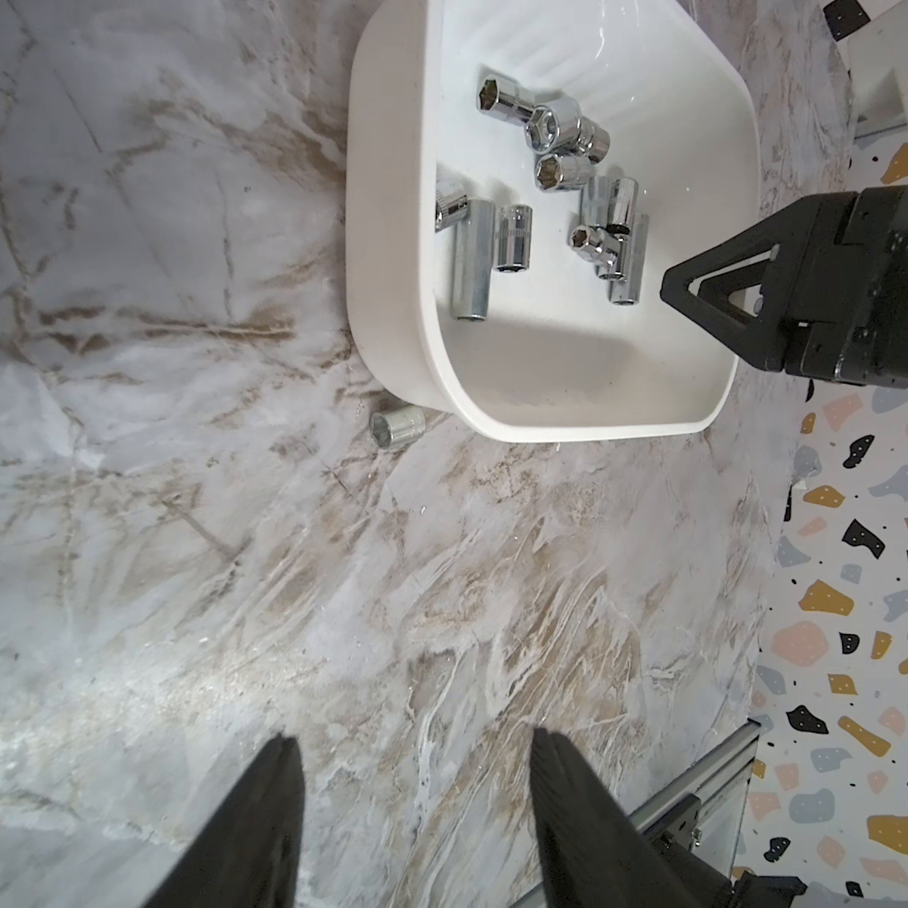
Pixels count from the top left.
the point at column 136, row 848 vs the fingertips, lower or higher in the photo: lower
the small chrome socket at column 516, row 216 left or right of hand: right
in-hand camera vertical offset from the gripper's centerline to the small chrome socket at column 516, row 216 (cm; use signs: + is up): 8.1
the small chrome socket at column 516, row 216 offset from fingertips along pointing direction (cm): 20.2
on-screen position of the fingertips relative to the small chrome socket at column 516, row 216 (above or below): below
